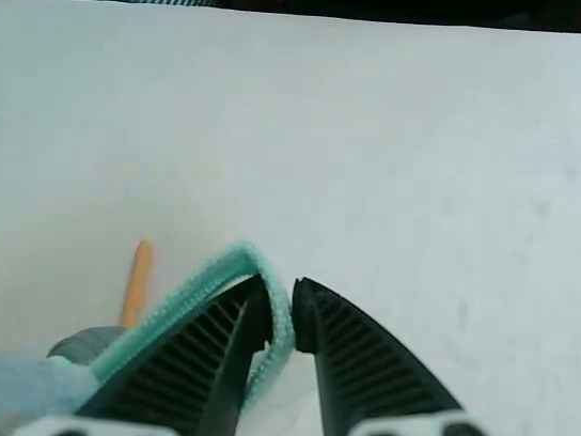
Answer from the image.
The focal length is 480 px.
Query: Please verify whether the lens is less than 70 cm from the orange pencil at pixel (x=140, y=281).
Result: yep
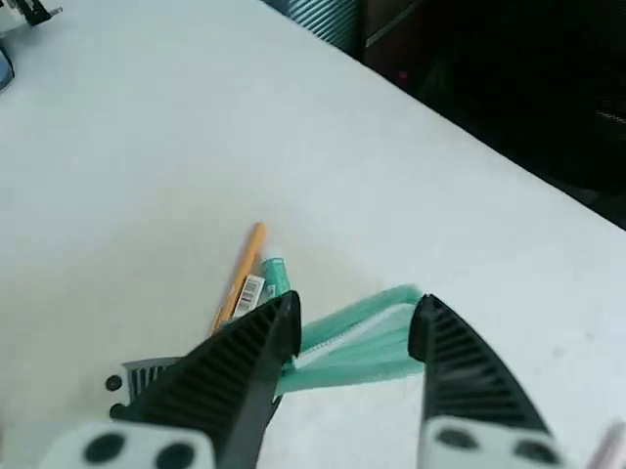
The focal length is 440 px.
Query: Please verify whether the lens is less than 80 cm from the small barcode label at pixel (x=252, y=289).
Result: yep
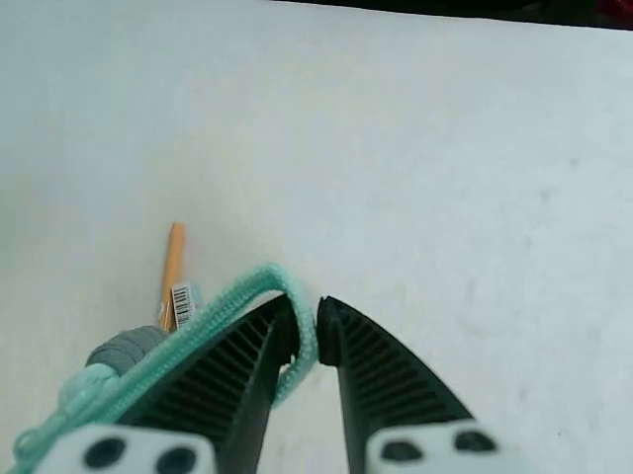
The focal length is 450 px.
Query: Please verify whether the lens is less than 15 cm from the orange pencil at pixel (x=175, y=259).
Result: nope
